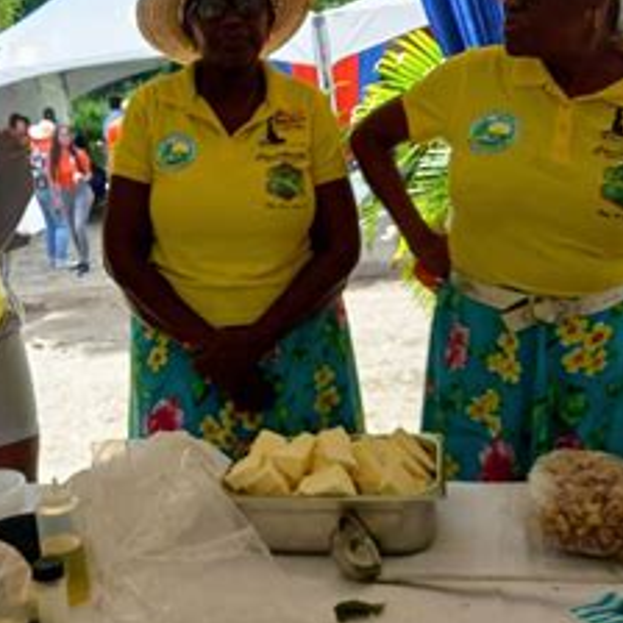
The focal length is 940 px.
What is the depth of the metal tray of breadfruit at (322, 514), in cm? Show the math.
Edge pixels: (241, 512), (440, 450)
Real size ≈ 29.6 cm
Size in the image = √((440 - 241)² + (512 - 450)²) = 208 px
Distance from the camera = focal length · real size / size in the image = 940 · 29.6 / 208 = 133.8 cm
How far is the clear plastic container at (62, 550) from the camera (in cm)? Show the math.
Edge pixels: (51, 485), (74, 607)
Real size ≈ 17.5 cm
Size in the image = √((74 - 51)² + (607 - 485)²) = 124 px
Distance from the camera = focal length · real size / size in the image = 940 · 17.5 / 124 = 132.7 cm
